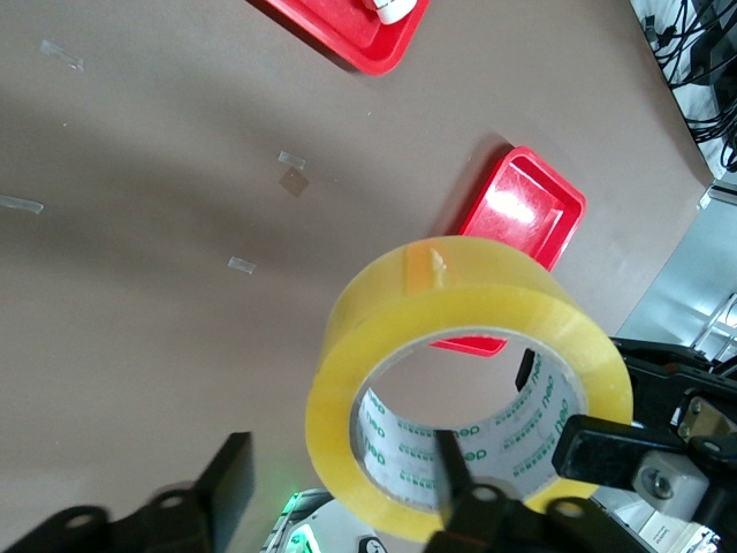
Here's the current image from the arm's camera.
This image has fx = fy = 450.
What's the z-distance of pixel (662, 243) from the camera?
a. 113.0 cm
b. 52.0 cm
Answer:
a
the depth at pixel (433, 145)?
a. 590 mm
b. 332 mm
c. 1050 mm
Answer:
a
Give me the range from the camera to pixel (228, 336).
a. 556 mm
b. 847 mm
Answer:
a
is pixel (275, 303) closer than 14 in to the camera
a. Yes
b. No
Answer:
b
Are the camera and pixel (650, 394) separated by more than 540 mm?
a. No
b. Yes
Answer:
a
